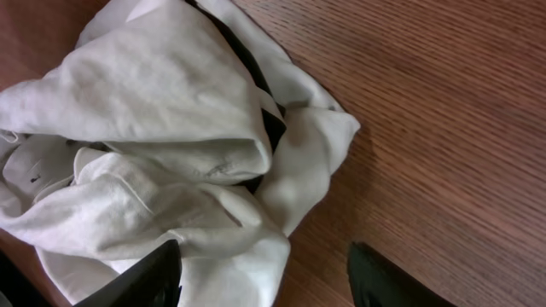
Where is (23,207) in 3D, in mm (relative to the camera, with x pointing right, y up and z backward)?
(-124, -28, -138)

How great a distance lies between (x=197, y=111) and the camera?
0.358 feet

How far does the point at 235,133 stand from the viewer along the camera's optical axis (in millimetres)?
108

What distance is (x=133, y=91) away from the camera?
113mm

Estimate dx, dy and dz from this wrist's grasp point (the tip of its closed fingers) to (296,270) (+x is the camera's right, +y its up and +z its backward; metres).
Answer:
(0.018, -0.046, -0.094)

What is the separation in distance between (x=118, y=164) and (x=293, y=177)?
0.081m

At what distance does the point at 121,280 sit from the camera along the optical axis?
6.4cm

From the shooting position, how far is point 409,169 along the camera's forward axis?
15.0cm

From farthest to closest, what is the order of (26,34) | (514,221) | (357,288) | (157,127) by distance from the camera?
(26,34) → (514,221) → (157,127) → (357,288)

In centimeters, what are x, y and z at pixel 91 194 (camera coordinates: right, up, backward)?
(-7.6, -1.8, -11.7)

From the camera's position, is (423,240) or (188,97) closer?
(188,97)

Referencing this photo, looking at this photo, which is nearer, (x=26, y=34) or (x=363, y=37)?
(x=363, y=37)

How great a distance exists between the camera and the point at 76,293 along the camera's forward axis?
0.132 metres

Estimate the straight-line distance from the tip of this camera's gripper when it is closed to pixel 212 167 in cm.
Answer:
4.8

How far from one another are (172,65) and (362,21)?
101 millimetres

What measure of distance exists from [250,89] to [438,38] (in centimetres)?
9.8

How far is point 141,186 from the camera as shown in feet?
0.371

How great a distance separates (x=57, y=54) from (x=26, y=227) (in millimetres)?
200

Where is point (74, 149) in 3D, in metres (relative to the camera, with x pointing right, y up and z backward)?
(-0.105, 0.002, -0.147)

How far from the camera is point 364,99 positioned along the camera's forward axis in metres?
0.153

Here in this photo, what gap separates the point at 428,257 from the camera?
0.153 metres

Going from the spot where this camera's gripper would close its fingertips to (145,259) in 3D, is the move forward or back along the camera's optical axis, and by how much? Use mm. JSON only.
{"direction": "back", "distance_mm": 19}

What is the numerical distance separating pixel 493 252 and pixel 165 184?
165mm

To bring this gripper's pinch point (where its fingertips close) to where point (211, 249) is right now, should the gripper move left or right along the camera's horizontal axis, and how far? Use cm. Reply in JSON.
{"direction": "left", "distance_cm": 2.4}

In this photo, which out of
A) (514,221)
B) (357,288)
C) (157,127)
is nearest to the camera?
(357,288)

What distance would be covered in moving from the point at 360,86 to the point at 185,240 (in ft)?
0.388

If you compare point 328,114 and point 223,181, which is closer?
point 223,181
